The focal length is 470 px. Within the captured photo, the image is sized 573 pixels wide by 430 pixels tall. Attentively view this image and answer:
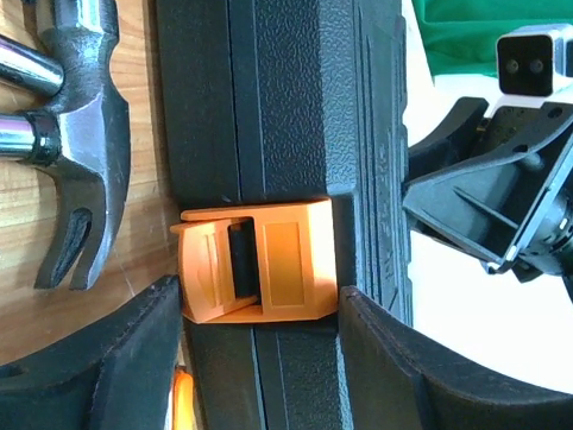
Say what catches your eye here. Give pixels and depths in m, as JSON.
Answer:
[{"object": "small orange clasp", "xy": [254, 255], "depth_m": 0.147}]

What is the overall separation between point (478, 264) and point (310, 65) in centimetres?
66.2

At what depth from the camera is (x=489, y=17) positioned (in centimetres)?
49.1

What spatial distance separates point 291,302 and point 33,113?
0.287 feet

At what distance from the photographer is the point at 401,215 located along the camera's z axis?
0.239m

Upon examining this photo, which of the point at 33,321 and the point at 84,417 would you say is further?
the point at 33,321

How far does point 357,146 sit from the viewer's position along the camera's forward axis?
146 millimetres

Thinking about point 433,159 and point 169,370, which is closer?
point 169,370

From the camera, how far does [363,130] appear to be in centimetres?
15.6

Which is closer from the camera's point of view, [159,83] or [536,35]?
[159,83]

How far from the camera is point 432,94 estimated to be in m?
0.525

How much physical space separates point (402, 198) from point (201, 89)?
132 mm

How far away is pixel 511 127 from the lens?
30.7 cm

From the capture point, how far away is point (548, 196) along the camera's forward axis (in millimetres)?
280

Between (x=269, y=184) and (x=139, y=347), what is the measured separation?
0.064 m

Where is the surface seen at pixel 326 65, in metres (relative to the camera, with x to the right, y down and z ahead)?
(0.011, -0.042, 0.132)

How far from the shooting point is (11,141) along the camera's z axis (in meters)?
0.095

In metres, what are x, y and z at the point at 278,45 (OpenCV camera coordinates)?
(-0.002, -0.048, 0.134)
